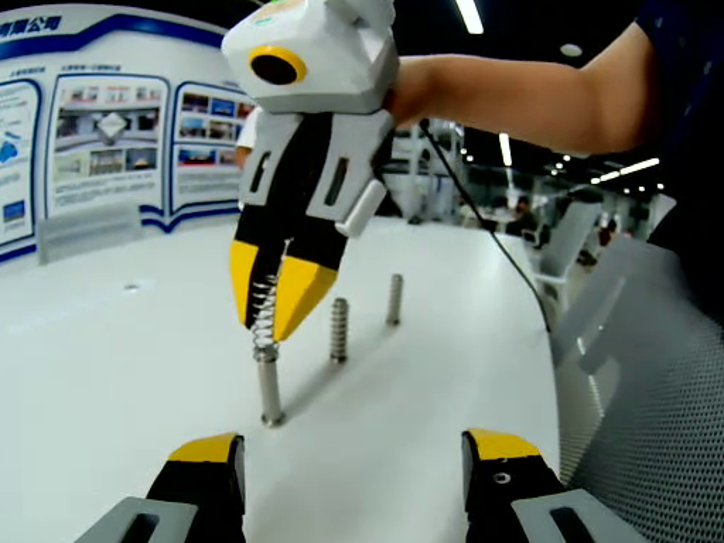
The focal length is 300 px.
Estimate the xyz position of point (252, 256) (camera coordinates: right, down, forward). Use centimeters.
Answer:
(-5.7, -0.8, 15.0)

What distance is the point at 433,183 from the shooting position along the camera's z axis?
8.454 ft

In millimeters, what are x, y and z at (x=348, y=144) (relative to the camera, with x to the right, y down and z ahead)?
(-6, -63, 139)

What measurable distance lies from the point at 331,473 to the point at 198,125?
255.9 cm

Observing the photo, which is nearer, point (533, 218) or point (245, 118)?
point (245, 118)

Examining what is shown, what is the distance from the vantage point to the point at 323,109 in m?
0.140

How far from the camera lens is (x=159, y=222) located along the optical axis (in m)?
1.867

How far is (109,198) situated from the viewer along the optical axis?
145.6 cm

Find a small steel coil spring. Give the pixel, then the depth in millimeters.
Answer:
[265, 310], 156 millimeters

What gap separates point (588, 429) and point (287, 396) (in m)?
0.258

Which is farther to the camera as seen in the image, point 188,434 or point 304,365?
point 304,365

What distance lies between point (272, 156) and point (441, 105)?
13.3 cm

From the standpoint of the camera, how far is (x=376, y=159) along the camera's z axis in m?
0.140

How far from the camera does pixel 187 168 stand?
196.9 centimetres

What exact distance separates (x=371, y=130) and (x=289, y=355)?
20.7 centimetres

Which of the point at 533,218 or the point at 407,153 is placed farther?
the point at 533,218

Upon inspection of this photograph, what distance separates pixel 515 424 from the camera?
0.598 feet

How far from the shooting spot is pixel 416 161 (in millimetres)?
2212
